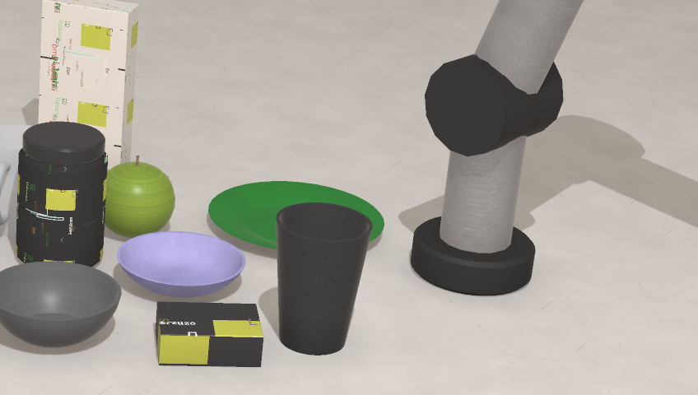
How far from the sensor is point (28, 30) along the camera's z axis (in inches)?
89.19

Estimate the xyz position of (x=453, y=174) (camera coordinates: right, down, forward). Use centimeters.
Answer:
(9.9, -2.2, 166.0)

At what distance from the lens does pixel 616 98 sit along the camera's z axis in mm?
2248

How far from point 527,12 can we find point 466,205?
0.659 feet

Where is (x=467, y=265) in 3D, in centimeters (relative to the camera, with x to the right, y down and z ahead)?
(11.0, 6.3, 165.1)

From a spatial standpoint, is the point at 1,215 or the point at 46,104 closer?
the point at 1,215

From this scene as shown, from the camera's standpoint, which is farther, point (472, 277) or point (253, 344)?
point (472, 277)

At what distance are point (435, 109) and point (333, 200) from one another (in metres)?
0.22

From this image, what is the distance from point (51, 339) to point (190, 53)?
2.763ft

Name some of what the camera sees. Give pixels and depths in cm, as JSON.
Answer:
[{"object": "cup", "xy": [318, 274], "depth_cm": 148.3}, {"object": "box", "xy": [208, 334], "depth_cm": 147.4}]

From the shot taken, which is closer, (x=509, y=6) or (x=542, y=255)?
(x=509, y=6)

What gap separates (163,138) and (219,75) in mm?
237

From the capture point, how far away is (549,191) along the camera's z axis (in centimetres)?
193.0

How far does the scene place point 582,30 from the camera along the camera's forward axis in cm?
251.5

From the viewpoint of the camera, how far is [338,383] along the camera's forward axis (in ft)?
4.86

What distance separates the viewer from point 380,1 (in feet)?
8.36

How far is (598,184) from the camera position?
1.96 meters

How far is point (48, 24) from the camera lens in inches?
71.34
